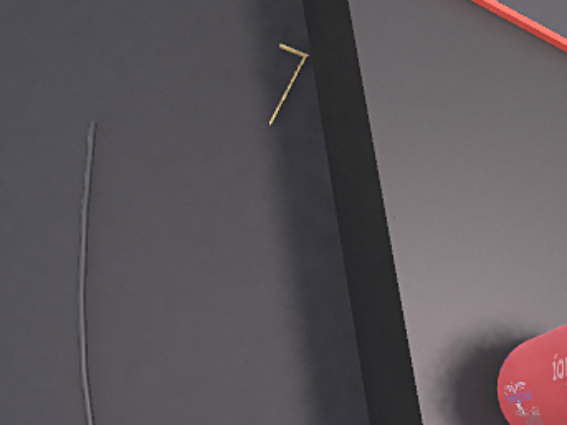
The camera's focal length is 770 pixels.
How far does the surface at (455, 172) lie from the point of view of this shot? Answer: 0.406 meters.
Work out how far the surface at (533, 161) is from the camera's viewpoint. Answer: Somewhere near 0.408 meters.
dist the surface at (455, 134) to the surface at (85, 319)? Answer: I'd say 0.314 meters.
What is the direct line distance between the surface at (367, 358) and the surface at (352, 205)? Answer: Roughly 0.105 meters in a straight line.
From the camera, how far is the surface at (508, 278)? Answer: Approximately 0.390 meters.
